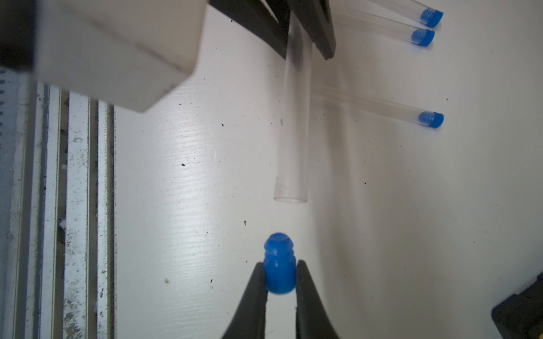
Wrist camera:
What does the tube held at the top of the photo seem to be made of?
Clear plastic or glass

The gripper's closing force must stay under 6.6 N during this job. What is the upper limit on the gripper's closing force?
6.6 N

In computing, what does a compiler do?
It translates source code into a form a computer can run, such as machine code.

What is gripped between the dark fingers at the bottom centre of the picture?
It is a small blue stopper.

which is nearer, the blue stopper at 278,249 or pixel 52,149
the blue stopper at 278,249

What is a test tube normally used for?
Holding small samples or liquids

